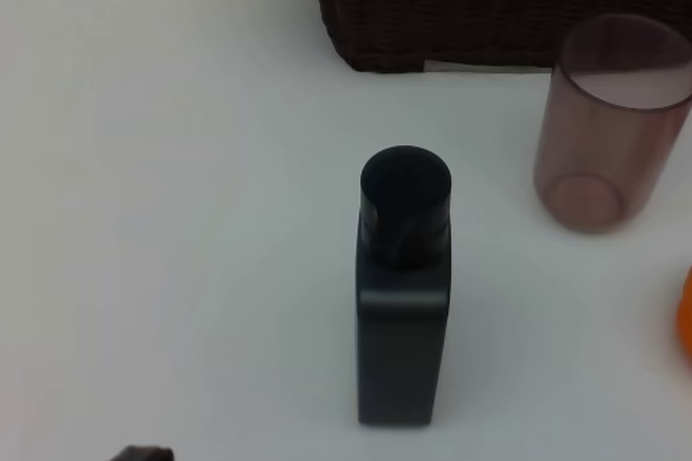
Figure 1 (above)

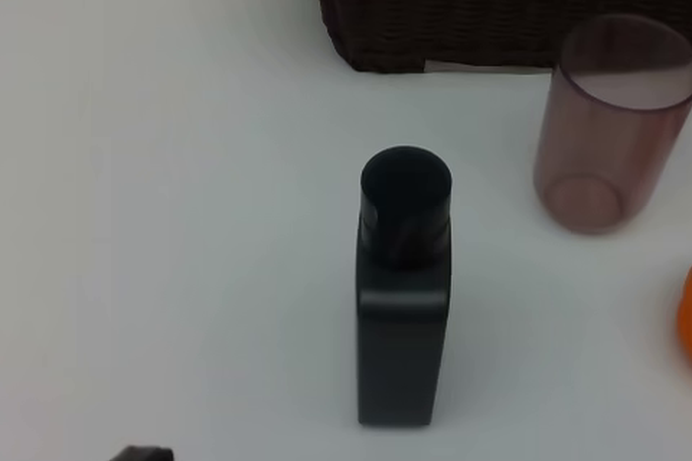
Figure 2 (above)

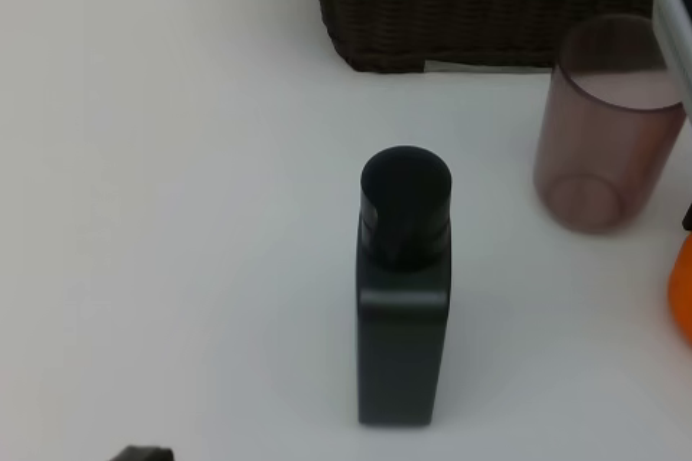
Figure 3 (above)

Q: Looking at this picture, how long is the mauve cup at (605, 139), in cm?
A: 11.4 centimeters or so.
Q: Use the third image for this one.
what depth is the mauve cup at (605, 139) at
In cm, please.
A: 39.9 centimeters.
